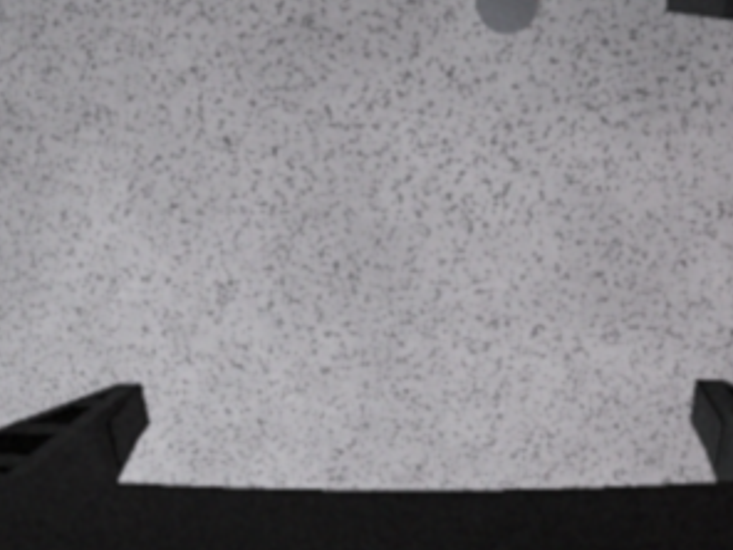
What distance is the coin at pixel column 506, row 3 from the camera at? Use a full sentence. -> The coin at pixel column 506, row 3 has a depth from the camera of 251 mm.
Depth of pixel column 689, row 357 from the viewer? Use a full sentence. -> Pixel column 689, row 357 appears at a camera distance of 290 mm.
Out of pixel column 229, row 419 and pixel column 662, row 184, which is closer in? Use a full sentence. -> Out of pixel column 229, row 419 and pixel column 662, row 184, closest to the camera is pixel column 662, row 184.
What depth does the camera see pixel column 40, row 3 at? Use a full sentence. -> Seen from the camera, pixel column 40, row 3 lies at a depth of 278 mm.
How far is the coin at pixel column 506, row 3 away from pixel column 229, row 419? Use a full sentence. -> The coin at pixel column 506, row 3 and pixel column 229, row 419 sit about 215 mm from each other.
